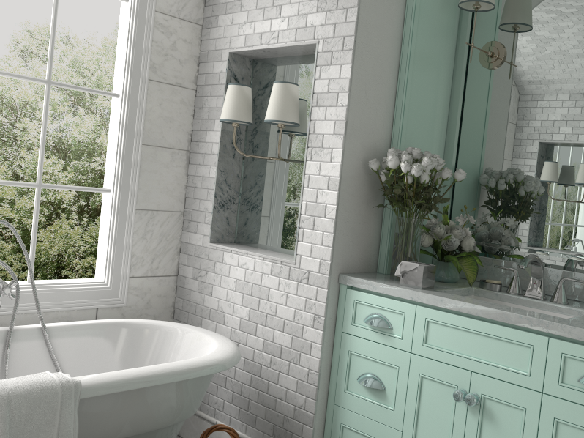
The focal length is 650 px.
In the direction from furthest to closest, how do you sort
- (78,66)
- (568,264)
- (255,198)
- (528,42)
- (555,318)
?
(78,66), (255,198), (528,42), (568,264), (555,318)

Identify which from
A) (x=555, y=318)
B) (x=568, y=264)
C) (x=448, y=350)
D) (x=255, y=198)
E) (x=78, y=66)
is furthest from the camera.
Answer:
(x=78, y=66)

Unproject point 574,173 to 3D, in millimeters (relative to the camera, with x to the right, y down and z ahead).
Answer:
(1356, -219, 3042)

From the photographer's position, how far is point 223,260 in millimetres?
3641

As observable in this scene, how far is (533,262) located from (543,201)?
0.39 metres

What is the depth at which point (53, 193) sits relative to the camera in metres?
8.65

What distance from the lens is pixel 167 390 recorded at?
2.70 meters

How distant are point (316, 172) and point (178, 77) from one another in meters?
1.17

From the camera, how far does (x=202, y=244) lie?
3788mm

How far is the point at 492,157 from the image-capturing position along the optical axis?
11.0 feet

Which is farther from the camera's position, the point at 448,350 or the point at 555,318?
the point at 448,350

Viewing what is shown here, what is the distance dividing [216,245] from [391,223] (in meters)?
1.02

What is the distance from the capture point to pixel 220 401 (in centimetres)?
361

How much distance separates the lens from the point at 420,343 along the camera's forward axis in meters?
2.79

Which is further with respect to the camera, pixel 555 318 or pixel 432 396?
pixel 432 396

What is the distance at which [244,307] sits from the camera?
350 cm

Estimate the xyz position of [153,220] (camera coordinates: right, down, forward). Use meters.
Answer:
(-0.80, 0.01, 3.78)

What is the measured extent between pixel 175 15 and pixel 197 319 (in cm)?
175

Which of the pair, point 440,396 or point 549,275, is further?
point 549,275

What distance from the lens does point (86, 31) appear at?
8697mm

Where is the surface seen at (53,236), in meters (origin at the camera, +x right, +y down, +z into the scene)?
(-3.14, 0.23, 8.71)

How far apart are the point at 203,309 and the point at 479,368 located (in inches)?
67.6

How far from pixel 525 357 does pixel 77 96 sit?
24.9ft
